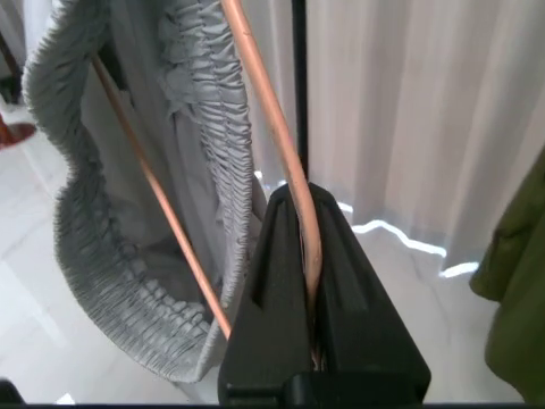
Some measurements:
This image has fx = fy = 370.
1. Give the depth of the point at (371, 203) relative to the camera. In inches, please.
Maybe 63.9in.
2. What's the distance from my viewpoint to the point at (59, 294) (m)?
I'd say 1.507m.
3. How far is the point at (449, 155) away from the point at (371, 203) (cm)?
Looks like 42.7cm.
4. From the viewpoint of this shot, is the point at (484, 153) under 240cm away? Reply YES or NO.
YES
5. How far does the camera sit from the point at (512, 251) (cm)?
Somewhere near 67.7cm.
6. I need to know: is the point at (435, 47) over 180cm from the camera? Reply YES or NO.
NO
